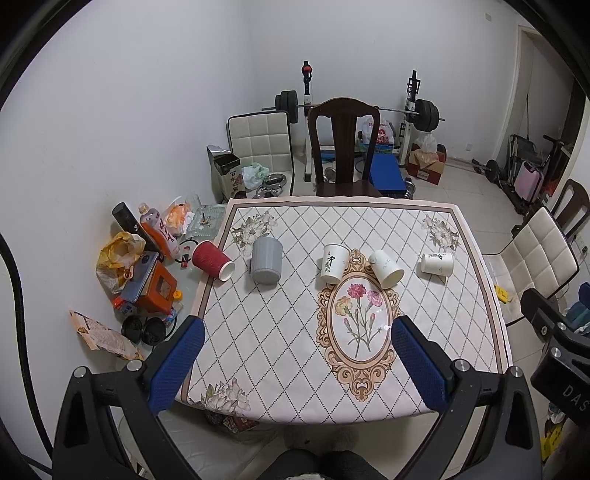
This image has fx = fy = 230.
Input: Scanning the photo from the right edge inward, does the plain white cup @ (388, 272) show up earlier than the grey cup @ (265, 265)?
Output: yes
Input: After a horizontal flip of the picture, which one should I tell a viewer is the rightmost, the red ribbed cup @ (210, 259) or the plain white cup @ (388, 272)?
Output: the red ribbed cup
